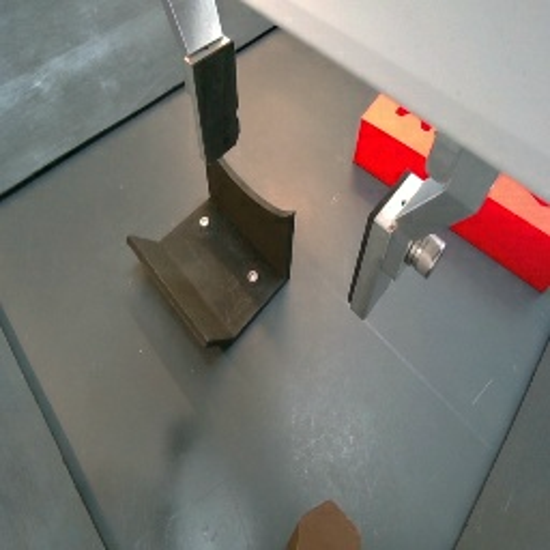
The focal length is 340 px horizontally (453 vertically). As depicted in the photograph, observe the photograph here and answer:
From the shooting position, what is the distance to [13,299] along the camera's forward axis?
1.088 feet

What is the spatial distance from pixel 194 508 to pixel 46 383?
0.159 meters

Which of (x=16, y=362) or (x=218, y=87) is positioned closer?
(x=218, y=87)

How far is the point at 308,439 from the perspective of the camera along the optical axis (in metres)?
0.276

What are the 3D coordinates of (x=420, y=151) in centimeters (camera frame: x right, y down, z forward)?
(16.2, -9.9, 35.7)

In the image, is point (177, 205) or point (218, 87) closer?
point (218, 87)

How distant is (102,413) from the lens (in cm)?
28.4

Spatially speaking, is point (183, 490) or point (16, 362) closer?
point (183, 490)

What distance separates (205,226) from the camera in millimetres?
364

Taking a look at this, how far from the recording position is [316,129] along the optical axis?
0.450m

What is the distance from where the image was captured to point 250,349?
311 mm

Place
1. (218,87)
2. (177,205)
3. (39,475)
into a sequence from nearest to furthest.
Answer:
1. (218,87)
2. (39,475)
3. (177,205)

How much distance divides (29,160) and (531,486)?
547 millimetres

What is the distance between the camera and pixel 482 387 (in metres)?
0.296

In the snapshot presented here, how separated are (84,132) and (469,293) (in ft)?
1.557

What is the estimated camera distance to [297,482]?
0.859 ft

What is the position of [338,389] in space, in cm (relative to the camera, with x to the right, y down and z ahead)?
(6.1, 7.6, 29.5)

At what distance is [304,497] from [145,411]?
0.465 ft

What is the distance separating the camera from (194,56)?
0.461 feet

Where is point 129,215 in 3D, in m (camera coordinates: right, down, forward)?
(-0.158, -0.050, 0.380)

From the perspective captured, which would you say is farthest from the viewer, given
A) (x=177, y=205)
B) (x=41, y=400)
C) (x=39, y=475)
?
(x=177, y=205)

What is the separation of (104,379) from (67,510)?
8.3 centimetres

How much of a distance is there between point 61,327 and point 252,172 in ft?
0.792
